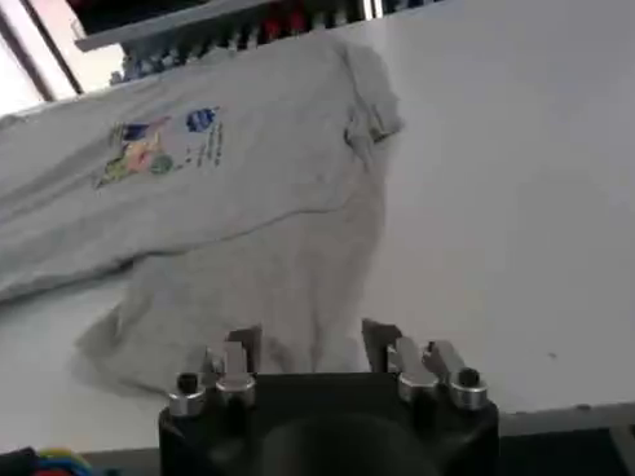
Q1. Please tell me the depth of pixel (511, 177) as seen from the camera. In m, please.
A1. 0.311 metres

Q2. What's the range from the camera to pixel (602, 402)? In m, please.
A2. 0.190 metres

Q3. In this picture, how far from the camera is pixel (97, 448)? In m, please.
A3. 0.225 metres

Q4. Where along the depth axis is pixel (211, 305), counting from the camera? In m, please.
A4. 0.276 metres

Q5. please estimate depth for pixel (4, 32)
In m, please.
A5. 1.911 metres

Q6. distance from camera to pixel (364, 189)? In m, please.
A6. 0.340 metres

Q7. Find out if pixel (230, 198) is farther than 0.2 metres from the camera
Answer yes or no.
A7. yes

